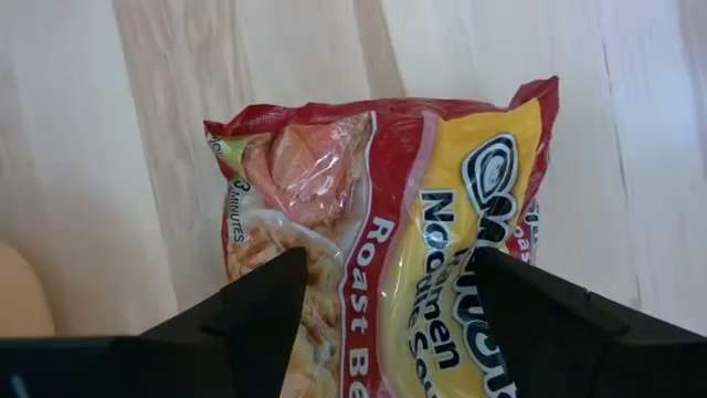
Q1. Shift needed to aim at the red noodle packet at (376, 231), excluding any forward motion? I need it in m. Tell me briefly.
A1. Just 0.005 metres left and 0.016 metres up.

